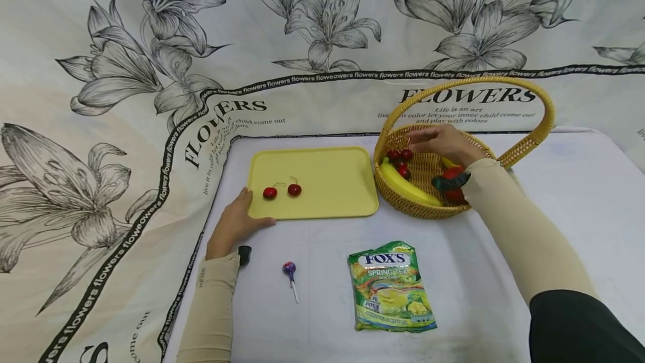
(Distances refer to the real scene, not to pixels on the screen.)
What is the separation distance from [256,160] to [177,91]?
0.262m

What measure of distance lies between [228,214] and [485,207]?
45.3 centimetres

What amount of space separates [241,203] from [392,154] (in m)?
0.375

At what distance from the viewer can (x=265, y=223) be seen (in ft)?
1.688

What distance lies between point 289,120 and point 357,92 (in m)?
0.187

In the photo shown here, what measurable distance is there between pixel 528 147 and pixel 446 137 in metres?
0.134

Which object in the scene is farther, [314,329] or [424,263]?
[424,263]

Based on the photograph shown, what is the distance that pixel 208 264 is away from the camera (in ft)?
1.345

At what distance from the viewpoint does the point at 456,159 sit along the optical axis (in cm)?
45.0

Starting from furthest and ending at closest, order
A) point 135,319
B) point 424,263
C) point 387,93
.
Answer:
point 387,93
point 424,263
point 135,319

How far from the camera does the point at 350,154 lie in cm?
63.1

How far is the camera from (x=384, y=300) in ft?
1.376

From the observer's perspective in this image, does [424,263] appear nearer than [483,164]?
No

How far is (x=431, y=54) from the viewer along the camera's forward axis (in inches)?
18.99

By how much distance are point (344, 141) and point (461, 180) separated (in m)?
0.328

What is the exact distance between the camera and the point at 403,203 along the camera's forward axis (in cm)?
49.1

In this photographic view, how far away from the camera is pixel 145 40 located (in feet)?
1.229

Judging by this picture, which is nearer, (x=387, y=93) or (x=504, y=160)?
(x=504, y=160)

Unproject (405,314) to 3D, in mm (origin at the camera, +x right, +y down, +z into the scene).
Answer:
(155, 246, 407)

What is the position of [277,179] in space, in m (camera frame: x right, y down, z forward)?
(-0.087, -0.004, 0.600)

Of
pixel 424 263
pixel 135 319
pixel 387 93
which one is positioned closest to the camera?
pixel 135 319

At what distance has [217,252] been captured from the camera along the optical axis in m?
0.433

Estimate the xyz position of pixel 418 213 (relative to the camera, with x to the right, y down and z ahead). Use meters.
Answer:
(0.216, 0.072, 0.498)
